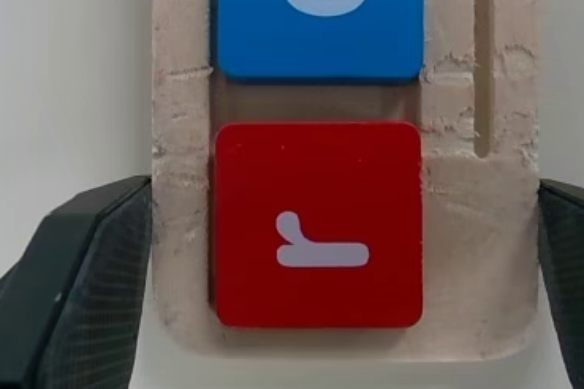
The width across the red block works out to 3.1 cm.
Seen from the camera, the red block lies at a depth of 9.4 cm.
